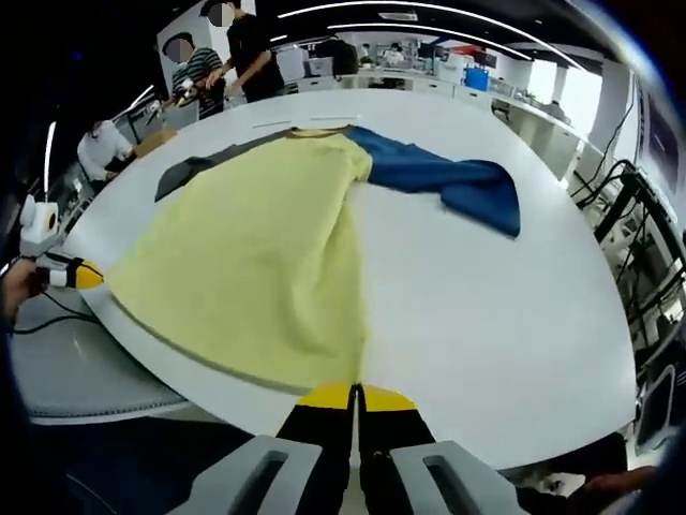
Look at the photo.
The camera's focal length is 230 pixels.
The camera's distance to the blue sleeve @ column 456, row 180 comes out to 23.2 centimeters.
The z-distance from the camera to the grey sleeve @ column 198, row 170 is 32.8 centimeters.
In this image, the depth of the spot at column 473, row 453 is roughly 9.0 centimeters.
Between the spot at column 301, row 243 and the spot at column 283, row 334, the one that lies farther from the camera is the spot at column 301, row 243.
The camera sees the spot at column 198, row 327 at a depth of 14.6 centimeters.
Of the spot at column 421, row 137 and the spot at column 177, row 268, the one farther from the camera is the spot at column 421, row 137.
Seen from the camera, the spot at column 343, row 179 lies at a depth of 23.0 centimeters.
